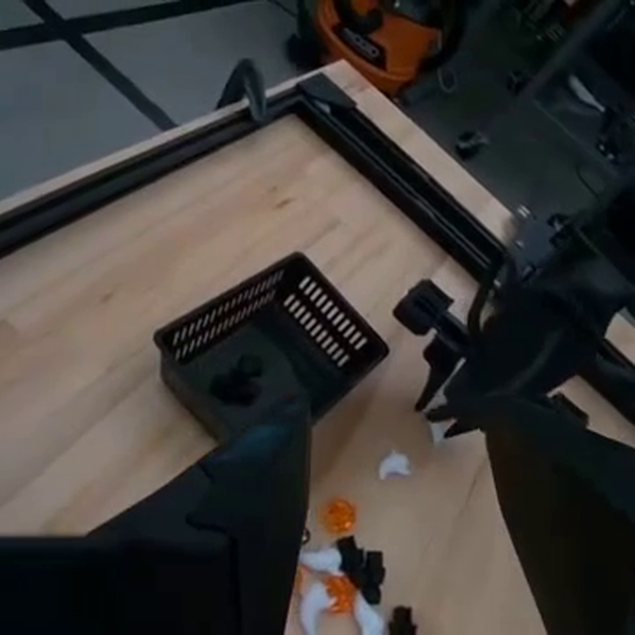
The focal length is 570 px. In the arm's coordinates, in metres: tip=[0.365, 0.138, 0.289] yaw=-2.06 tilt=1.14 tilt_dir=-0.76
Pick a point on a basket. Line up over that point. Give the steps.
Basket: at (276, 343)
Going straight down, the gripper lands: below the picture
Error right in the picture ≈ 0.069 m
Error up in the picture ≈ 0.245 m
Picture right, in the arm's axes = (cos(yaw), sin(yaw)) = (cos(-2.06), sin(-2.06)) = (-0.470, -0.883)
Picture up, in the arm's axes = (-sin(yaw), cos(yaw)) = (0.883, -0.470)
Move = error right × picture right + error up × picture up = 0.069 × (-0.470, -0.883) + 0.245 × (0.883, -0.470) = (0.184, -0.176) m
Target = tip + move = (0.365, 0.138) + (0.184, -0.176) = (0.549, -0.038) m
Distance to move = √(0.184² + (-0.176)²) = 0.255 m
Already lined up (within 0.02 m)? 0.255 ≥ 0.02, so no
